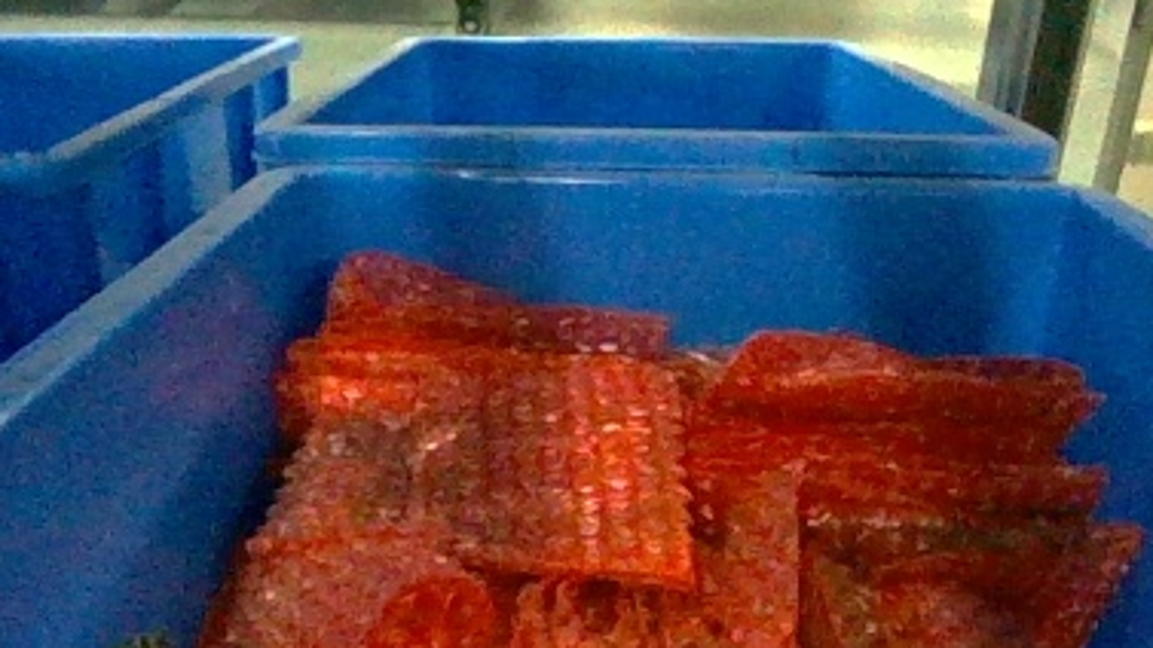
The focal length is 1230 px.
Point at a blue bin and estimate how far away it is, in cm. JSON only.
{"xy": [766, 84], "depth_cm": 95.3}
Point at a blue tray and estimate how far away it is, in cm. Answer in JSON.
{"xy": [108, 136], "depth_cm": 59.7}
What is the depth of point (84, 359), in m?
0.312
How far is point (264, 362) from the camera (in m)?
0.457
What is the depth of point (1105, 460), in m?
0.440
